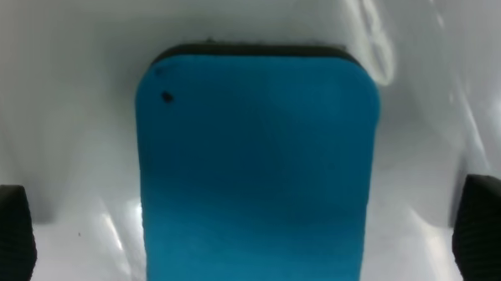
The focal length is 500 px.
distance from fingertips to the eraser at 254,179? About 2.0 cm straight-line.
